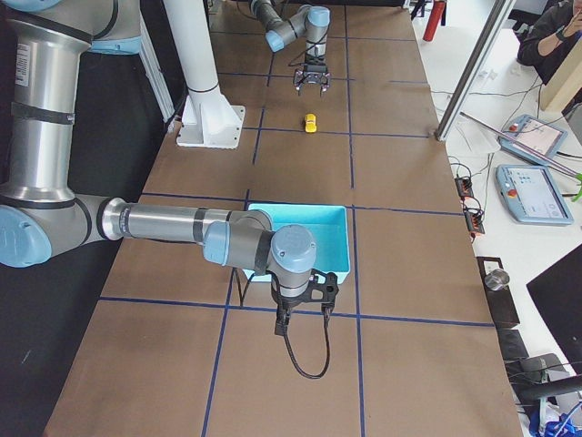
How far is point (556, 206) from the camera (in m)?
1.34
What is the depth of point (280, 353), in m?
0.95
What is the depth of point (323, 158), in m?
1.38
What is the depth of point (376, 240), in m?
1.16
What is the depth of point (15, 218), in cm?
55.8
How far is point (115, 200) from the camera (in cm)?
73.7
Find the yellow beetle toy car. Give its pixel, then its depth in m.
(310, 118), 1.471 m
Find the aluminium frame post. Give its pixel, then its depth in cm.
(500, 14), 101.7 cm
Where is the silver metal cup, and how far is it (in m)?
(495, 279), 1.083 m
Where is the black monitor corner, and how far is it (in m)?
(557, 290), 0.899 m
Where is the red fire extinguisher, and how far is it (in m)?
(429, 34), 2.087 m
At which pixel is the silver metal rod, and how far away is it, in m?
(523, 145), 1.499 m
